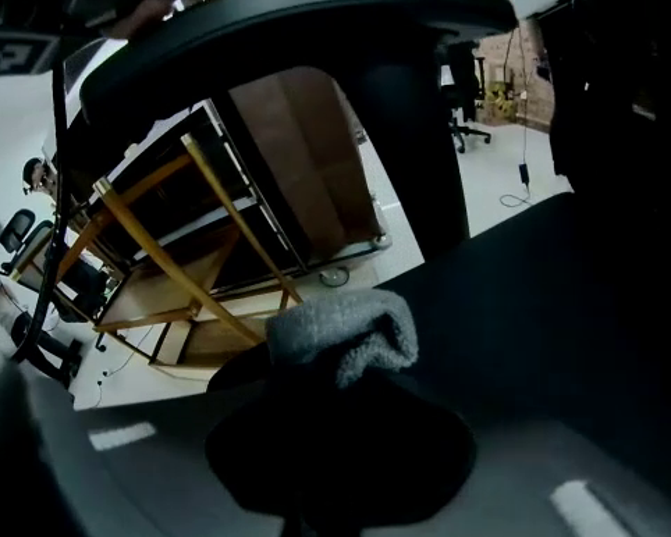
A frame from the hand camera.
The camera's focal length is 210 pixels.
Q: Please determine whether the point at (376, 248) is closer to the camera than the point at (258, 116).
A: No
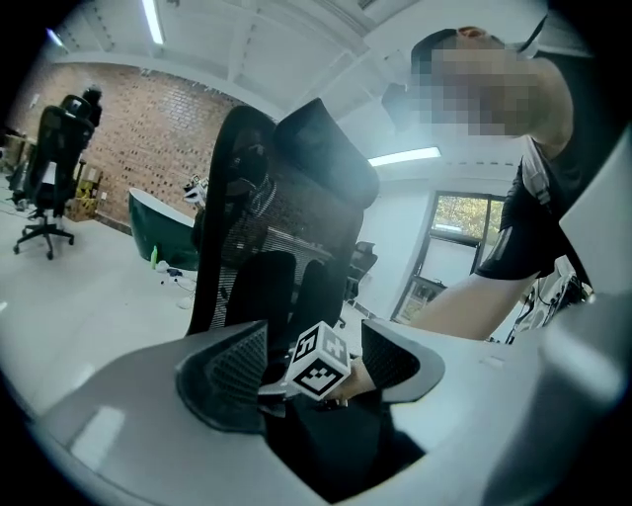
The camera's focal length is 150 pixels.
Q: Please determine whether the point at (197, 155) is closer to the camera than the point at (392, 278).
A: Yes
